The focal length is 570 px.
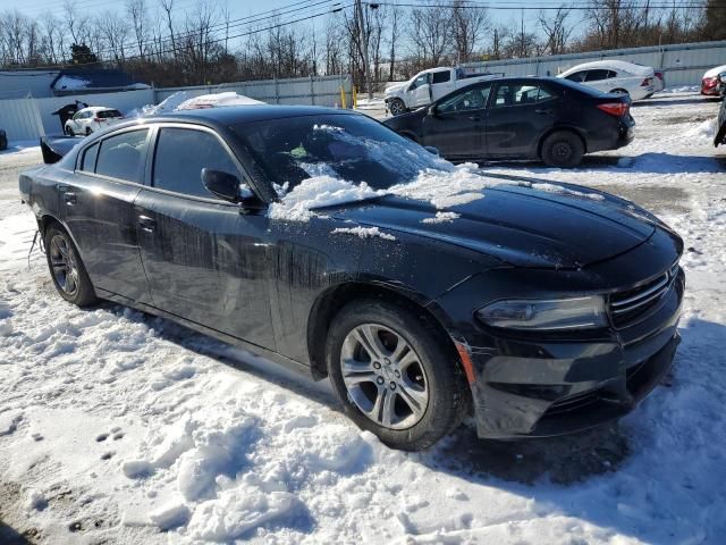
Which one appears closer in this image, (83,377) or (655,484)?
(655,484)

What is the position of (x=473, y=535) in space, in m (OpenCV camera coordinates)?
(0.43, 1.02, 2.22)

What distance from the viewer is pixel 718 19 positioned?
135 ft

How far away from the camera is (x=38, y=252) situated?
22.2ft

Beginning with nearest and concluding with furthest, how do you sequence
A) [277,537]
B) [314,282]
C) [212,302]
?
[277,537], [314,282], [212,302]

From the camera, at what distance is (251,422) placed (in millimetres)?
2973

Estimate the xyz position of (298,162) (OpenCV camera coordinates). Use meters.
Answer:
(-0.37, -0.64, 3.36)

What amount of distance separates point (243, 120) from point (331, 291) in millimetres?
1404

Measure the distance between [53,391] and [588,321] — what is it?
10.1 ft

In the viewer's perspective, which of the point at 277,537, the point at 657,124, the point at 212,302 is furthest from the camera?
the point at 657,124

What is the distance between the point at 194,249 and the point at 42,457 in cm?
133

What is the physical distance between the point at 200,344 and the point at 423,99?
70.3 ft

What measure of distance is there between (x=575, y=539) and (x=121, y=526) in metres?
1.83

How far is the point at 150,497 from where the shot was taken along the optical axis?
8.30 feet

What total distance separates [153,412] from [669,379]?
2.85 metres

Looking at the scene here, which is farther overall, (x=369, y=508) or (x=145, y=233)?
(x=145, y=233)

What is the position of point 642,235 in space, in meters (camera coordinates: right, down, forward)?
(1.37, -0.18, 2.81)

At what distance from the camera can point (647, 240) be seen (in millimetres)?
2771

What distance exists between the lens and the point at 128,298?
4117 mm

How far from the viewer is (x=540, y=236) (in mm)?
2582

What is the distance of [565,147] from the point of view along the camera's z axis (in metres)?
9.51

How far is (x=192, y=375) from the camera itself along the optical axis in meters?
3.60
